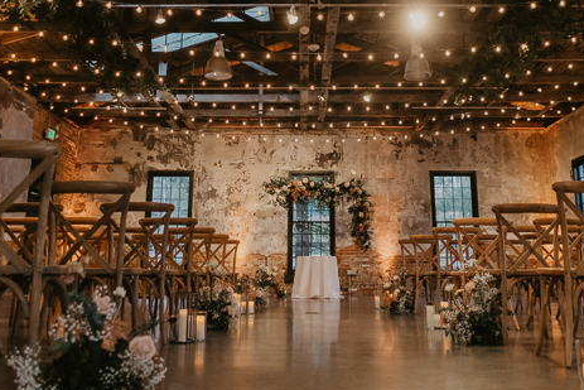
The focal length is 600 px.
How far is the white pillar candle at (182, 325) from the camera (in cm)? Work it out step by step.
Edge pixels: (182, 308), (182, 342)
Actual span ≈ 22.7 cm
Span in pixels = 342 - 308 = 34 px
Distance from the camera = focal length * actual span / span in pixels = 600 * 22.7 / 34 = 400.6 cm
